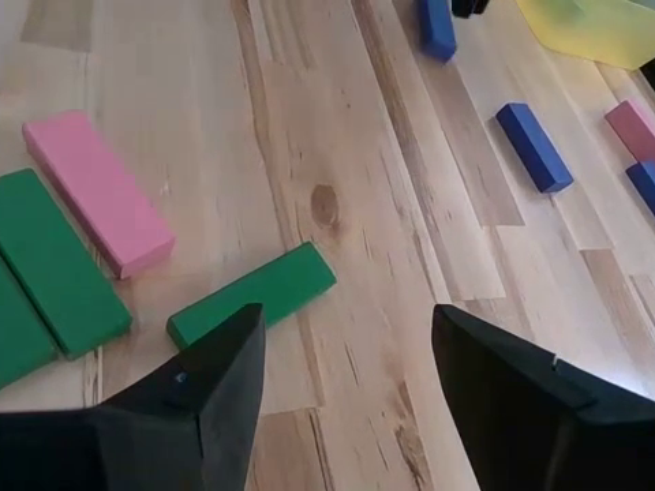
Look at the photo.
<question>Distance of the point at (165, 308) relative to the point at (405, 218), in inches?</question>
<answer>5.7 inches.</answer>
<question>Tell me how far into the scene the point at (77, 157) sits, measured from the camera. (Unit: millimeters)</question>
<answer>182 millimeters.</answer>
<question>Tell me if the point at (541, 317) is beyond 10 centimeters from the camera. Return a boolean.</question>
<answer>True</answer>
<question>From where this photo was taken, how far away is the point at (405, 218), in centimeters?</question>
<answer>26.3 centimeters.</answer>
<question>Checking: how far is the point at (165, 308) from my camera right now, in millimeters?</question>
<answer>182 millimeters.</answer>
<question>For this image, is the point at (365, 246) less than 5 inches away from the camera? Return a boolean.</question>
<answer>False</answer>
